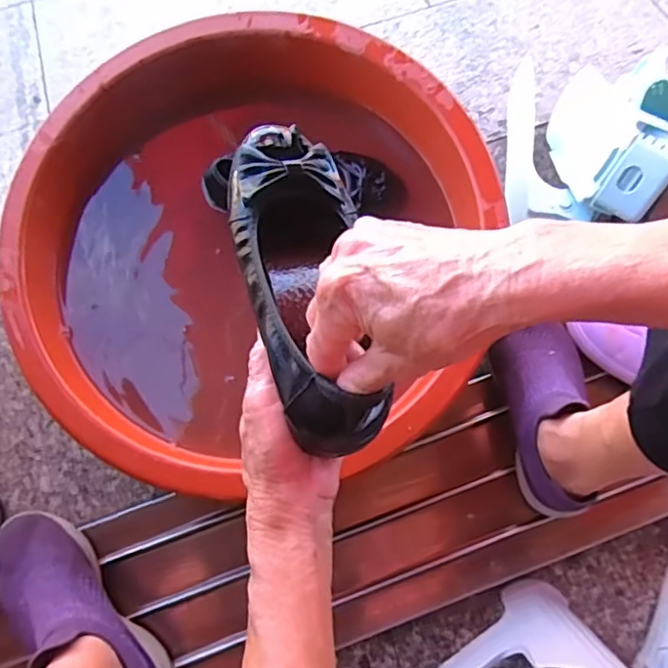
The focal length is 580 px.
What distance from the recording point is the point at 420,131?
2.178 feet

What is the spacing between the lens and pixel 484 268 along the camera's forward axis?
0.790ft

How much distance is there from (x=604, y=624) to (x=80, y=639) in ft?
1.80

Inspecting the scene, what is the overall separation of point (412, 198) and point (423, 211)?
0.02 m

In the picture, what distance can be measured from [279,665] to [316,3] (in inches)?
36.60

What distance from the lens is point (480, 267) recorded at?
0.794 feet

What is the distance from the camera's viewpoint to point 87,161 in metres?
0.68

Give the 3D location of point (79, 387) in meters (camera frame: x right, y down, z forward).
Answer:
(-0.272, 0.057, 0.615)

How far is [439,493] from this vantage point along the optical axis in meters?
1.11

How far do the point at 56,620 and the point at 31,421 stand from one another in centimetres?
26.3

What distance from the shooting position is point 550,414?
56.0cm

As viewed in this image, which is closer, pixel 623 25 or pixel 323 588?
pixel 323 588

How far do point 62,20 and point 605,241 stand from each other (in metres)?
1.04

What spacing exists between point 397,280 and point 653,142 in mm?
451

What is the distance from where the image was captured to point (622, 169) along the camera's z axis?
57.5 cm

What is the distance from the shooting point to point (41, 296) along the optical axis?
25.09 inches

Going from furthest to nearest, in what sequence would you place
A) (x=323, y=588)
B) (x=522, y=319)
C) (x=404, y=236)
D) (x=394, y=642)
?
(x=394, y=642), (x=323, y=588), (x=404, y=236), (x=522, y=319)

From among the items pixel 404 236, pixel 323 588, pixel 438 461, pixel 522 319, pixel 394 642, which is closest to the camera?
pixel 522 319

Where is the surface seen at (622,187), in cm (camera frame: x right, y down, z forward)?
(29.1, -14.7, 58.0)

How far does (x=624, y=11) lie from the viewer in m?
0.86

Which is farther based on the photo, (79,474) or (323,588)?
(79,474)

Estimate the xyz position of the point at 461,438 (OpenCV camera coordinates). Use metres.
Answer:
(0.243, 0.200, 1.100)

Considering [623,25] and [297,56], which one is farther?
[623,25]
